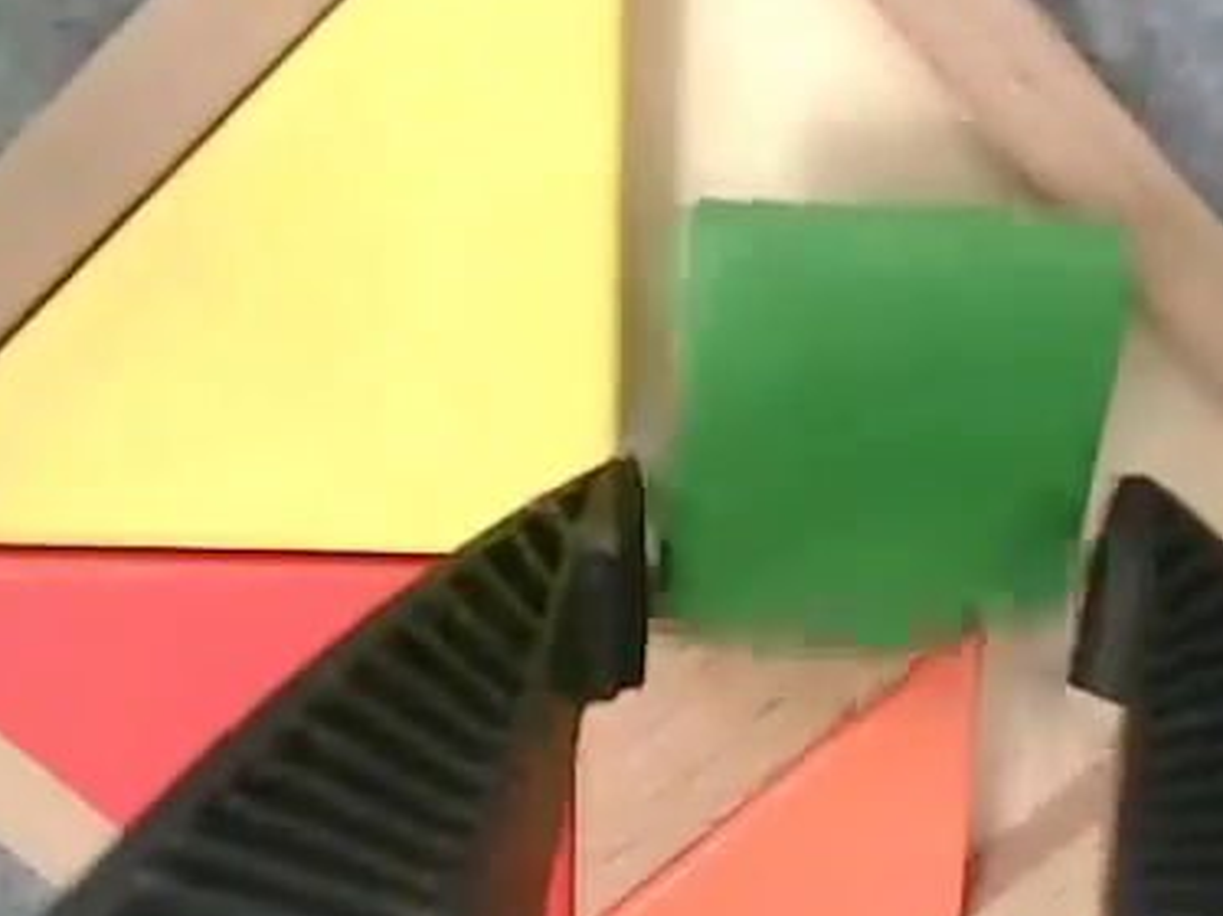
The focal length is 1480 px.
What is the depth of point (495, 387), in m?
0.133
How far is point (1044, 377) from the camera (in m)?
0.118
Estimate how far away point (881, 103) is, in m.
0.133
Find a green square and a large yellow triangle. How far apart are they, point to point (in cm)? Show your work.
Green square: pixel (894, 368), depth ≈ 11.6 cm
Large yellow triangle: pixel (341, 341), depth ≈ 13.3 cm
Gap in the image plane ≈ 4.8 cm
Depth gap = 13.3 − 11.6 = 1.7 cm
Total distance = √(gap in the image plane² + depth gap²) = √(4.8² + 1.7²) = 5.1 cm
